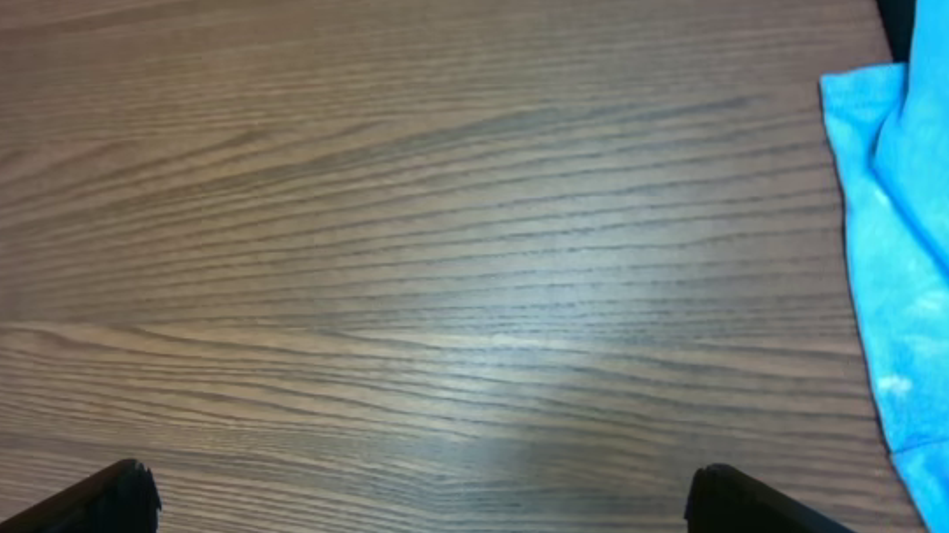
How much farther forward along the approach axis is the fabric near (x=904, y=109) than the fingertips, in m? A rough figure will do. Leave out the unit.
0.19
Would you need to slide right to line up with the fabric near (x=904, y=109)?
yes
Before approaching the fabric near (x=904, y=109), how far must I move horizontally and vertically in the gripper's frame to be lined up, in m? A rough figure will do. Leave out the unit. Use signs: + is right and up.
[0.21, 0.04]
